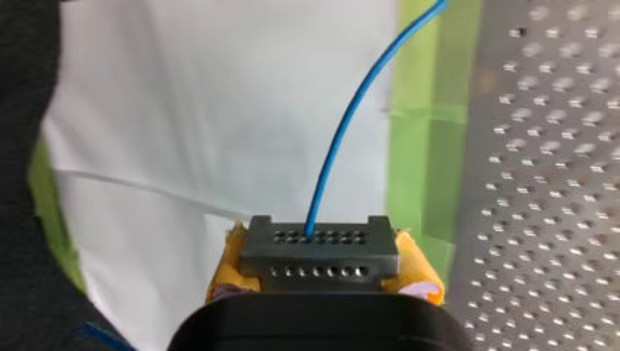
Quick one: point column 464, row 180 nearer the lens than point column 92, row 114? Return a boolean. -> True
Compute the norm of the vector from point column 78, row 189 to point column 464, row 180. -> 16 inches.
Tell me how far into the scene point column 174, row 108 sits, measured from the camera. -> 15 inches.
closer to camera: point column 575, row 255 or point column 78, row 189? -> Point column 575, row 255.
Point column 75, row 293: more than 40 inches from the lens or not? Return a boolean. -> False
From where this photo was taken, how far away is point column 165, row 329? -> 21 inches.
Estimate how far point column 75, row 293 lies from point column 174, row 108 in the physical scene. -> 12 inches.
